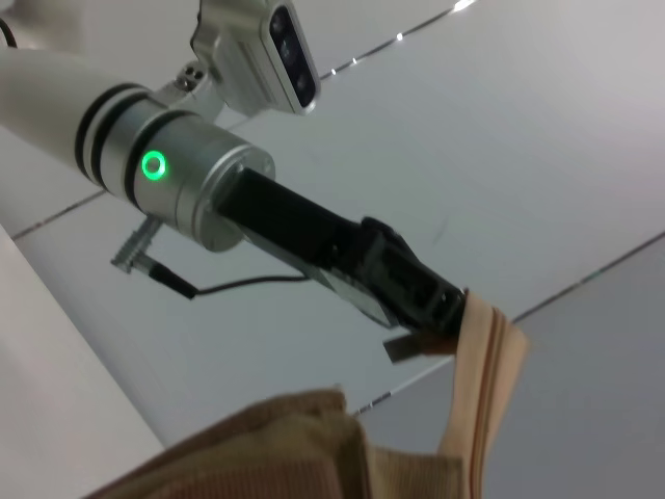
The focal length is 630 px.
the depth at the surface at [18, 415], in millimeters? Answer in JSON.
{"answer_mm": 474}
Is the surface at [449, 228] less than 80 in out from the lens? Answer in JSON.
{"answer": true}
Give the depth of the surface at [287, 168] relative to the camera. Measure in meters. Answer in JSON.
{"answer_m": 0.728}
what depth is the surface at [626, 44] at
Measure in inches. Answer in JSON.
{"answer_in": 30.5}
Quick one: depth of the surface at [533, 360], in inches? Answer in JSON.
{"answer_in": 29.3}
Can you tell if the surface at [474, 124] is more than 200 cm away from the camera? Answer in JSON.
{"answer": false}
